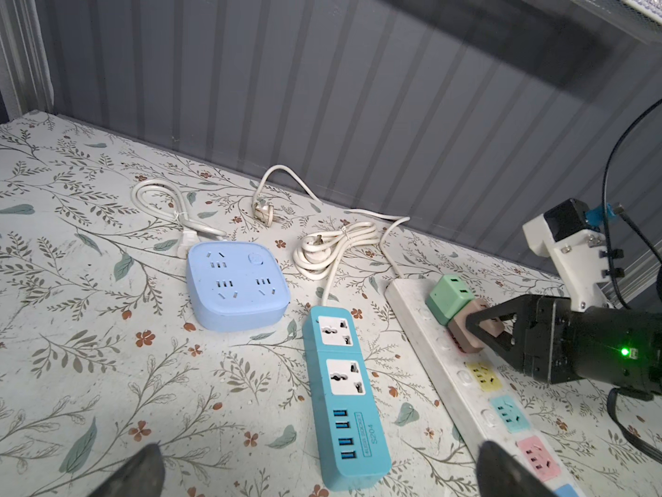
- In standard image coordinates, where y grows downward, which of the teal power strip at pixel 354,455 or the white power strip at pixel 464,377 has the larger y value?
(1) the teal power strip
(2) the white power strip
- (1)
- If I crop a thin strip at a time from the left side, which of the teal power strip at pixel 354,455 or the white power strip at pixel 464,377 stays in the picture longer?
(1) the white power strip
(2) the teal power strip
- (1)
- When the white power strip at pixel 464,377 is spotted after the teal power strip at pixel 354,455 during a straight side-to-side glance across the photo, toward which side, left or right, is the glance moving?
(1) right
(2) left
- (1)
